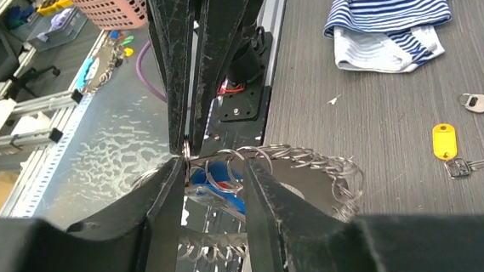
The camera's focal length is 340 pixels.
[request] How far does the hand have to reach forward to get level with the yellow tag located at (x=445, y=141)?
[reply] about 14.6 centimeters
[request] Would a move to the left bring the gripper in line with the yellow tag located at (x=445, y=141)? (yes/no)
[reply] no
